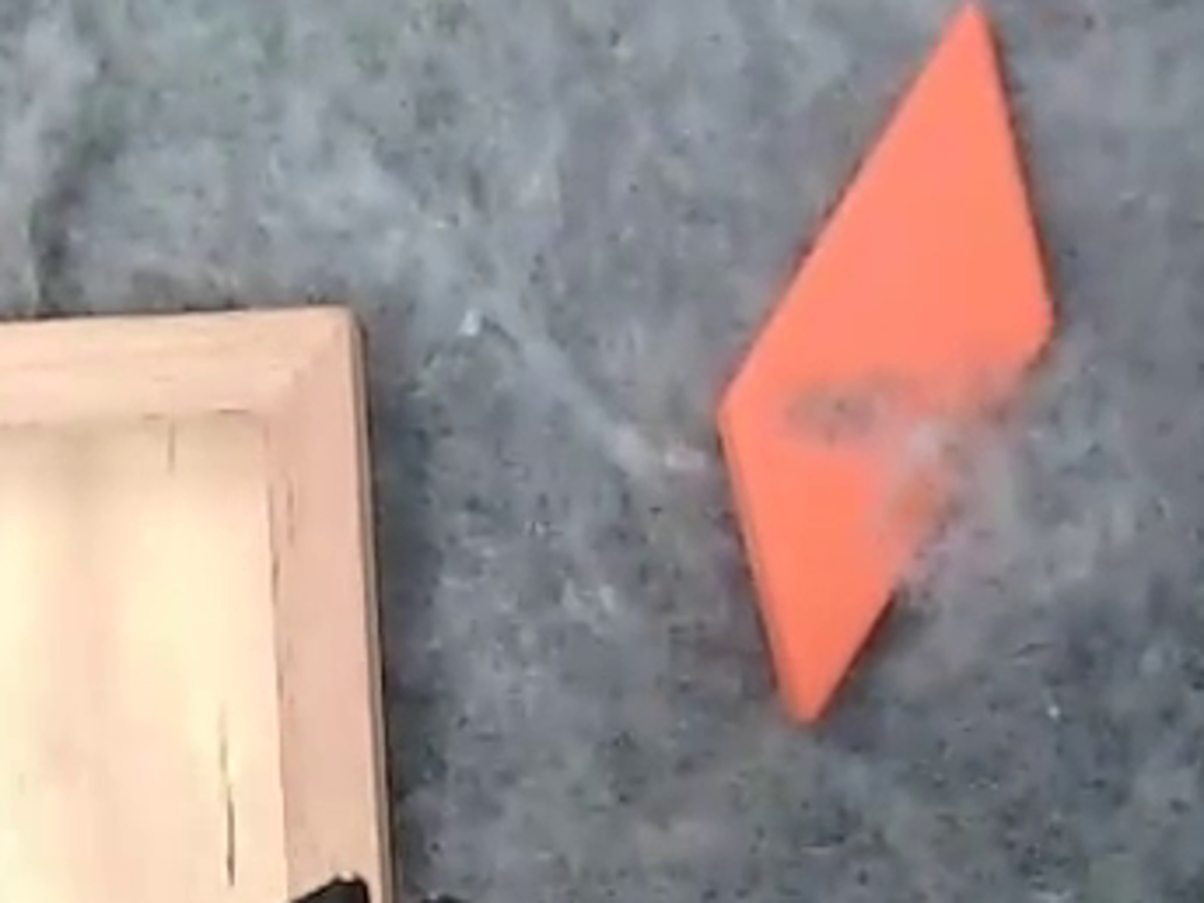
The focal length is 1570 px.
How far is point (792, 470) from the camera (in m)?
0.165
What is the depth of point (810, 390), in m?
0.164
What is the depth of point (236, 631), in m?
0.170
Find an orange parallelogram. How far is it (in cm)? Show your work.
Location: (911, 320)
Opposite edges: (784, 299), (985, 421)
Apparent size = √((985 − 784)² + (421 − 299)²) = 235 px
Actual size ≈ 2.4 cm
Depth = focal length × actual size ÷ apparent size = 1570 × 2.4 ÷ 235 = 16.0 cm
